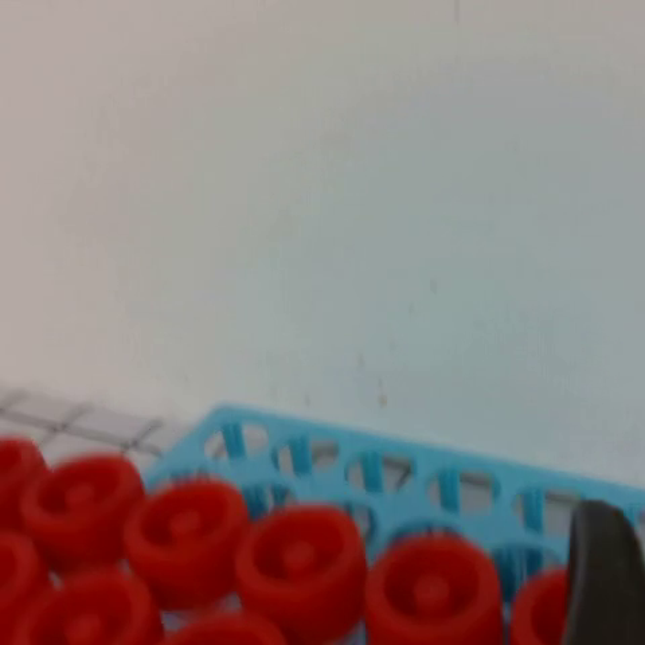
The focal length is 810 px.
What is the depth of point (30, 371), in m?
0.43
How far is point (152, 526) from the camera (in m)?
0.19
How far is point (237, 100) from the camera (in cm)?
30.2
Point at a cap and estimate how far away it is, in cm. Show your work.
Pixel: (300, 561)
Opposite edges: (237, 574), (366, 574)
Size in pixels = 366 - 237 = 129 px
Physical size ≈ 2.7 cm
Distance from the camera = focal length × physical size / size in pixels = 810 × 2.7 / 129 = 17.0 cm
